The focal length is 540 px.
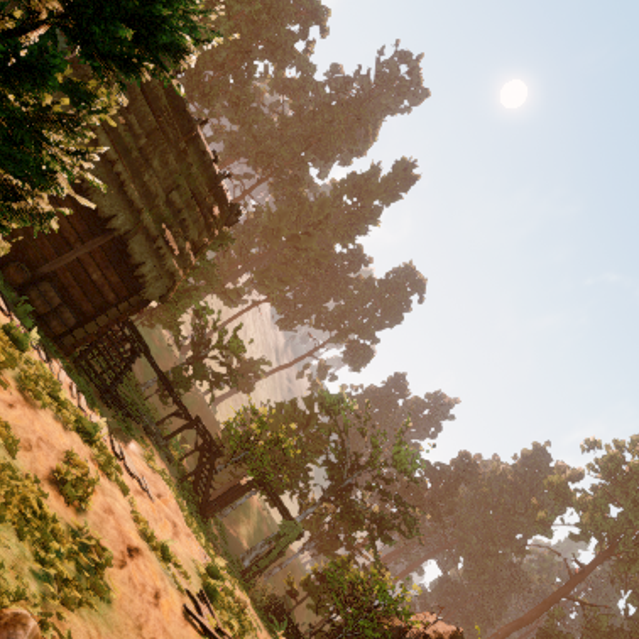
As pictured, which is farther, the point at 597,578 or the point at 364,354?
the point at 597,578

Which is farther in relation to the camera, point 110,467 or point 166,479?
point 166,479

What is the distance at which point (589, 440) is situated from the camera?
59.7 metres

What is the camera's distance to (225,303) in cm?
5572

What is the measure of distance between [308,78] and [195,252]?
154ft

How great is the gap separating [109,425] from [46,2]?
1383cm

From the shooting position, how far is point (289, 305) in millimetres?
62759

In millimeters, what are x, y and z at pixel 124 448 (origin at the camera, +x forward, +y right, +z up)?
(14643, -5469, -3669)

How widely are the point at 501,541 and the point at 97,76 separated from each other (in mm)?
71989

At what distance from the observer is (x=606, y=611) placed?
6686 centimetres

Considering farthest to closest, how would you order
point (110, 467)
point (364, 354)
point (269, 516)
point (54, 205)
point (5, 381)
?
point (364, 354)
point (269, 516)
point (54, 205)
point (110, 467)
point (5, 381)

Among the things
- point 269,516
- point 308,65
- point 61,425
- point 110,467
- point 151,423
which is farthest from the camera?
point 308,65

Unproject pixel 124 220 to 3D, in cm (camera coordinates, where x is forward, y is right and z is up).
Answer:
(1546, -547, 265)

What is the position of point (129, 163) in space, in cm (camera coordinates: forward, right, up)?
(1623, -552, 439)

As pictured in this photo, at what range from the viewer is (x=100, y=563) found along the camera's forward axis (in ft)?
22.1

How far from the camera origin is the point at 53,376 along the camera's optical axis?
425 inches

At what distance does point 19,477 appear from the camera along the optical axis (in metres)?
6.27

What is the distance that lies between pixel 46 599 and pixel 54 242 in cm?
1191

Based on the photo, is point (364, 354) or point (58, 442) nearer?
point (58, 442)

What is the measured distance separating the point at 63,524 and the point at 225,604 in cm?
629

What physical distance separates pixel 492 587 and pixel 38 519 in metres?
68.9

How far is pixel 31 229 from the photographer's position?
14.7 meters

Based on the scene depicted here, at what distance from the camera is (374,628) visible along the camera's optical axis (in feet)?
65.4
